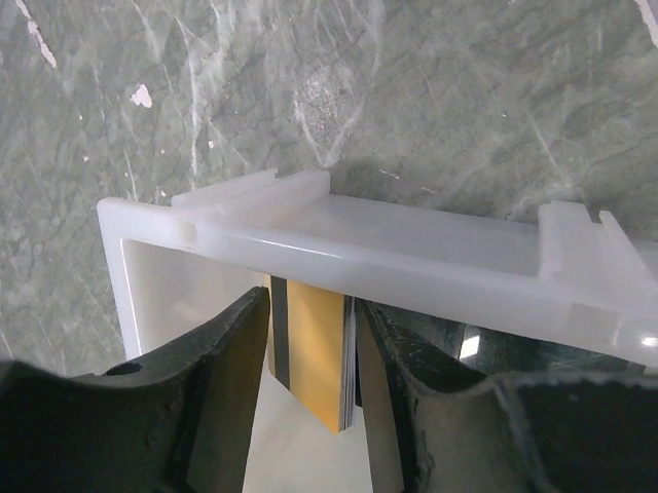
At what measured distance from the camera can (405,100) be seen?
144 millimetres

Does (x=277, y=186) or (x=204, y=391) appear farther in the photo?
(x=277, y=186)

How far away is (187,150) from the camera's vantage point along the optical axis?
19.6 centimetres

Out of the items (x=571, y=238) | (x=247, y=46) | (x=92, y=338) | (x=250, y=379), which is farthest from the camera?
(x=92, y=338)

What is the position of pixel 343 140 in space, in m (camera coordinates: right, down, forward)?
(0.006, -0.043, 0.159)

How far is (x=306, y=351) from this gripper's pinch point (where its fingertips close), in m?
0.028

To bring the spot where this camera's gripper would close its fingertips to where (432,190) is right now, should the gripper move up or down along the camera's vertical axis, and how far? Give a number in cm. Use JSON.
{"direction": "up", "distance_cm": 4.1}

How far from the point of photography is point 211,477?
80mm

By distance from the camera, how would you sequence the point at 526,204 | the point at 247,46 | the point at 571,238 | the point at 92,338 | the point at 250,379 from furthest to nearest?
the point at 92,338, the point at 247,46, the point at 526,204, the point at 250,379, the point at 571,238

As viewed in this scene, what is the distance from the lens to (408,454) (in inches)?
2.49

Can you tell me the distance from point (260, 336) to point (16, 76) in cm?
23.4

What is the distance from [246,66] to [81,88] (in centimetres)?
11.0

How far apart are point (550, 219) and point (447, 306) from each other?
5.1 centimetres

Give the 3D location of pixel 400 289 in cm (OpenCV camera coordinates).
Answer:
(1.4, 0.8, 8.0)

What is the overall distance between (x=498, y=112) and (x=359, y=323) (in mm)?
83

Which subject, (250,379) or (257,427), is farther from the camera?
(257,427)

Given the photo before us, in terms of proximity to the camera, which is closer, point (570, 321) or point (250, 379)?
point (570, 321)

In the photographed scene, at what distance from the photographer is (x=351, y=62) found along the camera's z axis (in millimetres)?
148

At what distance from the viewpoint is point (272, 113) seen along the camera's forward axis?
0.555ft

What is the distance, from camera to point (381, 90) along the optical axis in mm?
147

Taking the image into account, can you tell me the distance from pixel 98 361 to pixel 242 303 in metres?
0.241

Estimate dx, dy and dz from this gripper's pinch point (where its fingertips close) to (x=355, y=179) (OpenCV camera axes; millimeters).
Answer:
(10, -47, 13)

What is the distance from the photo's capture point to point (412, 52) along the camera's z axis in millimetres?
138

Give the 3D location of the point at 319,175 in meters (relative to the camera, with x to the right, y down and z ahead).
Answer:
(-0.003, -0.028, 0.154)

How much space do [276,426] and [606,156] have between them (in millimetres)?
161

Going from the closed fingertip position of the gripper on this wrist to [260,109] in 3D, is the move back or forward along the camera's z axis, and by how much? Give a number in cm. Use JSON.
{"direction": "forward", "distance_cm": 2.2}

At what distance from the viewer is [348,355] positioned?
156 millimetres
